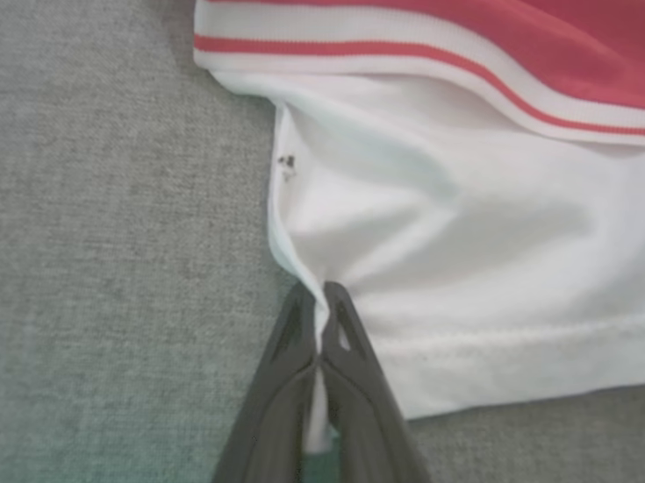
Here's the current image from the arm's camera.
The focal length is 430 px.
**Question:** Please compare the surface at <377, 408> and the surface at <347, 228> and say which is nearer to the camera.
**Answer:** surface at <377, 408>

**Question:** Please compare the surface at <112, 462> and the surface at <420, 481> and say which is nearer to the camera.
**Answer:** surface at <420, 481>

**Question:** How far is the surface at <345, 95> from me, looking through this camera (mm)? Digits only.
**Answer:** 112

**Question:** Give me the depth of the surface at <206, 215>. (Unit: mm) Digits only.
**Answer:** 103

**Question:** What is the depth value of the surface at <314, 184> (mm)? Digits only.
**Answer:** 107

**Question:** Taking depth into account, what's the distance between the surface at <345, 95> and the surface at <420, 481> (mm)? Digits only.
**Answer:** 90

